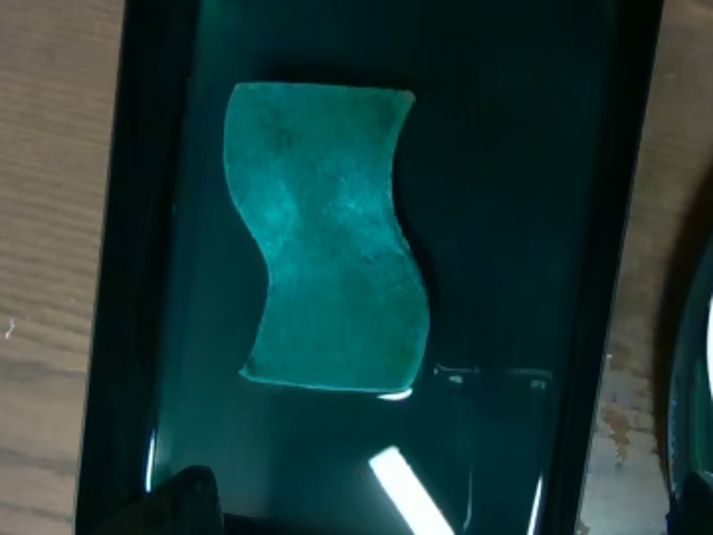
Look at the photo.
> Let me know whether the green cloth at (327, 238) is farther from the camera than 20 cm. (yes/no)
Yes.
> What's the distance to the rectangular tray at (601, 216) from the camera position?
Somewhere near 24.9 cm.
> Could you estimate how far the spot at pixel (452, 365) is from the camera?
26.7 cm or so.
